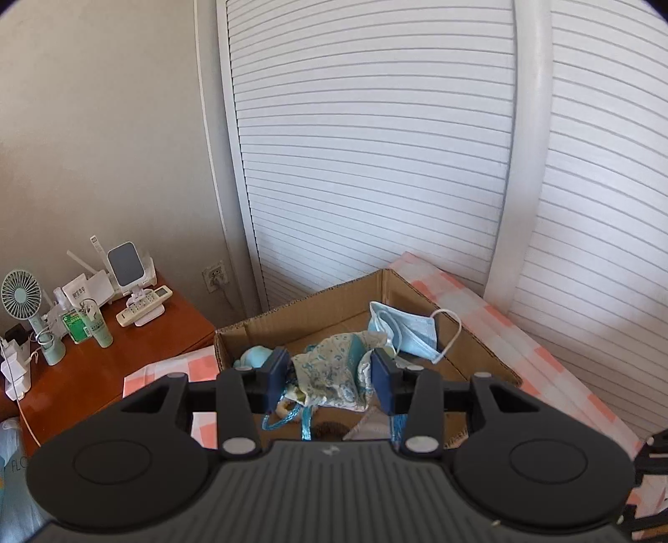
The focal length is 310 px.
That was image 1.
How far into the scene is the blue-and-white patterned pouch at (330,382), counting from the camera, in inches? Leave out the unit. 5.1
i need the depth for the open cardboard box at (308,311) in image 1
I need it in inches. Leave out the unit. 15.9
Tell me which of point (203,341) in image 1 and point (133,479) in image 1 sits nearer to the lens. point (133,479) in image 1
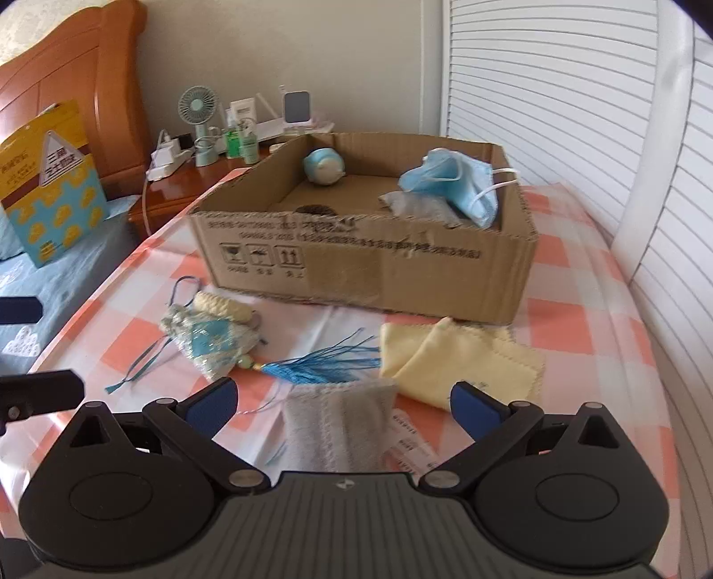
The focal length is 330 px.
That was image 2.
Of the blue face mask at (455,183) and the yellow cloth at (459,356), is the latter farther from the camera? no
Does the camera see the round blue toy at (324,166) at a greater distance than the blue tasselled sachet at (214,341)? yes
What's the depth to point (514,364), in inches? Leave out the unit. 7.9
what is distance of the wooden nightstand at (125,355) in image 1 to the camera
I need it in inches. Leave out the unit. 19.0
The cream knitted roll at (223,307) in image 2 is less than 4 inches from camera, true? no
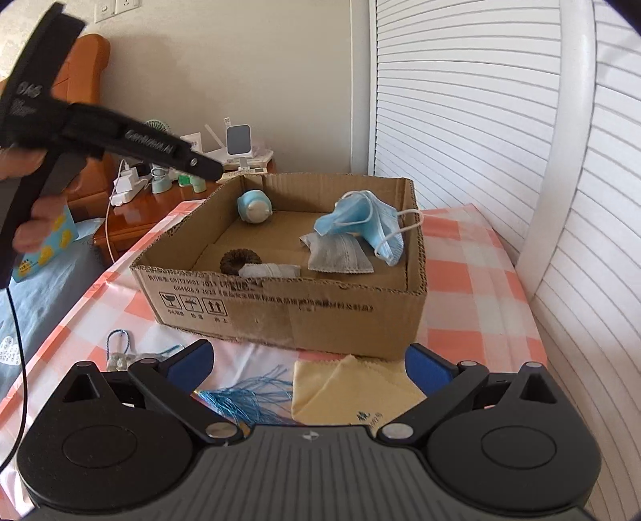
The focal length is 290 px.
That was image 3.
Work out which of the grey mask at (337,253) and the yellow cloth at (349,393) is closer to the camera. yellow cloth
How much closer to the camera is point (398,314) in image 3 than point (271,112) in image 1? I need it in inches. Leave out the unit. 18.3
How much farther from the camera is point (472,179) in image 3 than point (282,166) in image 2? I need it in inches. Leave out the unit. 4.0
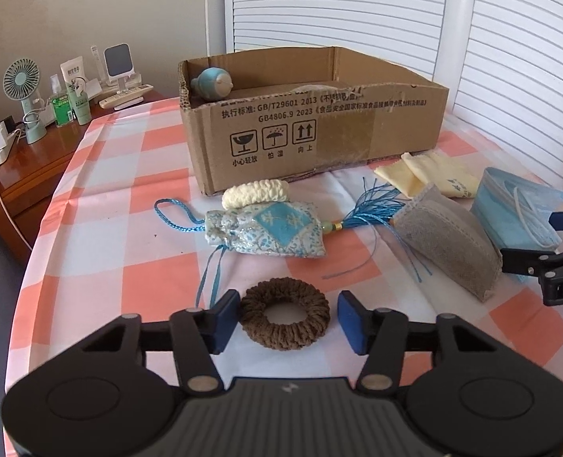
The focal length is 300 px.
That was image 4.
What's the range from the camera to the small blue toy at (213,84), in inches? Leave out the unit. 13.2
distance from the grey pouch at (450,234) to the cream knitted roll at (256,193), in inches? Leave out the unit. 5.2
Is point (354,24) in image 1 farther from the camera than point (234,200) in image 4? yes
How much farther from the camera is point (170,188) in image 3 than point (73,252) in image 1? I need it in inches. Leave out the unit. 6.8
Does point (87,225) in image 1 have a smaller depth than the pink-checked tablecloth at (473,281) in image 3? no
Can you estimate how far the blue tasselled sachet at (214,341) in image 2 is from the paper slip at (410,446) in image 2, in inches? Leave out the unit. 5.7
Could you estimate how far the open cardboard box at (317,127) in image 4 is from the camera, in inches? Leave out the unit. 8.9
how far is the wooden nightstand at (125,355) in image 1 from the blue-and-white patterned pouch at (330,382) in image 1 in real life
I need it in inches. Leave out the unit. 21.0
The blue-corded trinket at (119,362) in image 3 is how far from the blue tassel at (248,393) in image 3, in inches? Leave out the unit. 4.8
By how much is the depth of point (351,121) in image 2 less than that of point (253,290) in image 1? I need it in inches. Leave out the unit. 9.1
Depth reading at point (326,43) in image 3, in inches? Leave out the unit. 29.3
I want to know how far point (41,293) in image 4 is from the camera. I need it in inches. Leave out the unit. 6.2
